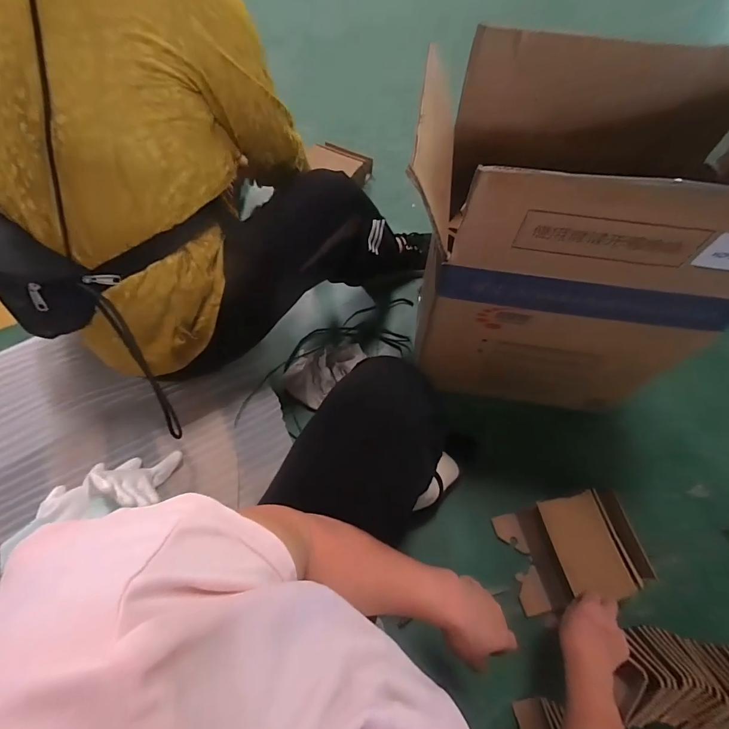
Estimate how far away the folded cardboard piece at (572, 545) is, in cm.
68.1
